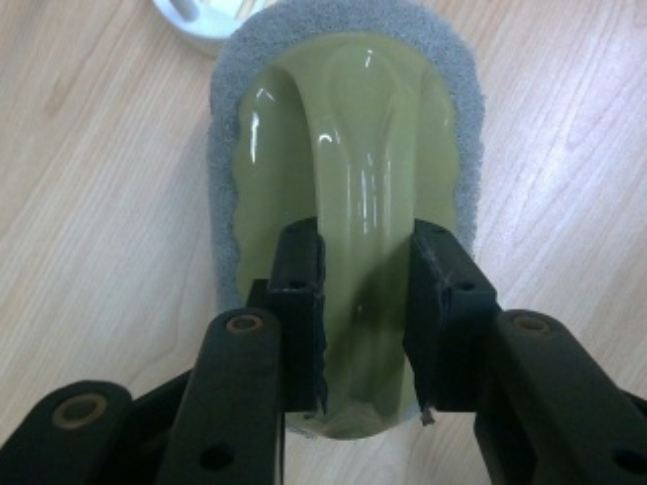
Please tell me the depth of the spot at x=443, y=443 as seen from the camera. -> 20.8 cm
Please tell me the depth of the spot at x=514, y=146 as seen from the camera. -> 20.0 cm
Please tell me the depth of the pale green scrubber at x=348, y=130 as seen from the camera. -> 9.4 cm
Please tell me the depth of the spot at x=106, y=47 as seen from the camera. -> 20.9 cm
